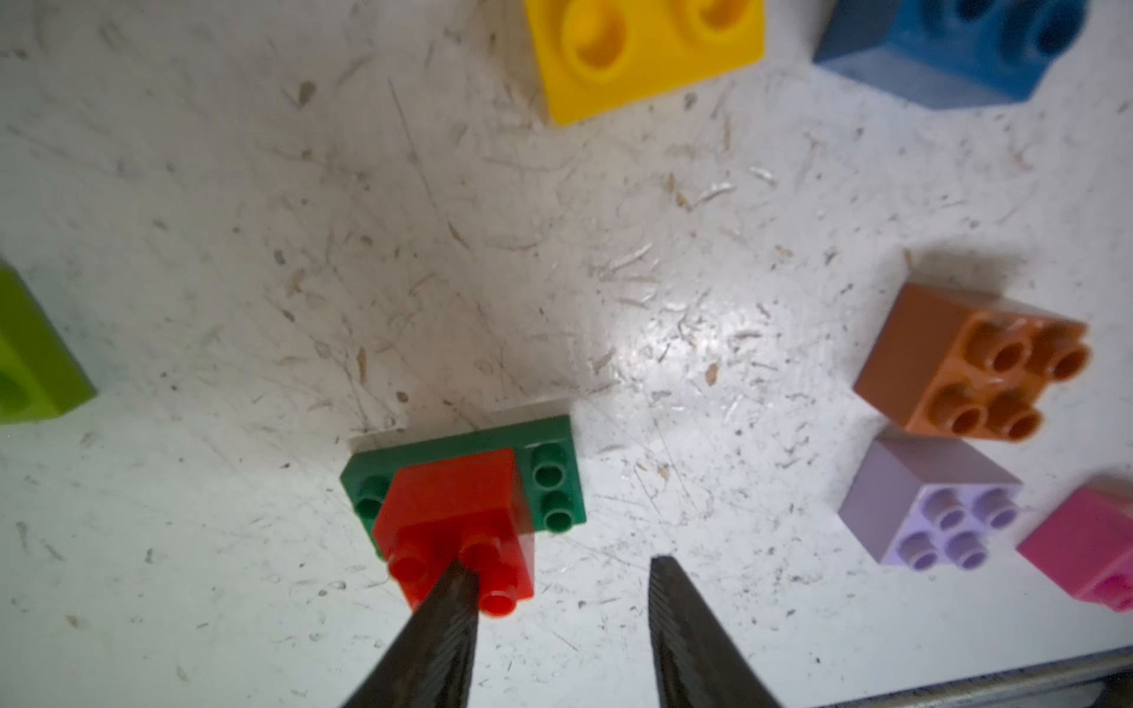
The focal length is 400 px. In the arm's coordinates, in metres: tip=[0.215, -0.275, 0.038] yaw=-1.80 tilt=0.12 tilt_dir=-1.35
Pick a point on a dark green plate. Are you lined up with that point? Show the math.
Dark green plate: pixel (549, 484)
Where the gripper would land: (558, 518)
Error right in the image ≈ -0.003 m
Error up in the image ≈ 0.012 m
Image right, in the arm's axes = (cos(yaw), sin(yaw)) = (cos(-1.80), sin(-1.80)) = (-0.227, -0.974)
Image up, in the arm's axes = (-sin(yaw), cos(yaw)) = (0.974, -0.227)
Move = error right × image right + error up × image up = -0.003 × (-0.227, -0.974) + 0.012 × (0.974, -0.227) = (0.012, 0.000) m
Target = tip + move = (0.215, -0.275) + (0.012, 0.000) = (0.227, -0.275) m
Distance to move = √(0.012² + 0.000²) = 0.012 m
Lined up (within 0.02 m)? 0.012 < 0.02, so yes
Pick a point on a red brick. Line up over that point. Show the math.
Red brick: pixel (456, 522)
Where the gripper would land: (558, 518)
Error right in the image ≈ -0.024 m
Error up in the image ≈ 0.017 m
Image right, in the arm's axes = (cos(yaw), sin(yaw)) = (cos(-1.80), sin(-1.80)) = (-0.227, -0.974)
Image up, in the arm's axes = (-sin(yaw), cos(yaw)) = (0.974, -0.227)
Move = error right × image right + error up × image up = -0.024 × (-0.227, -0.974) + 0.017 × (0.974, -0.227) = (0.022, 0.020) m
Target = tip + move = (0.215, -0.275) + (0.022, 0.020) = (0.237, -0.255) m
Distance to move = √(0.022² + 0.020²) = 0.030 m
Lined up already (within 0.02 m)? 0.030 ≥ 0.02, so no
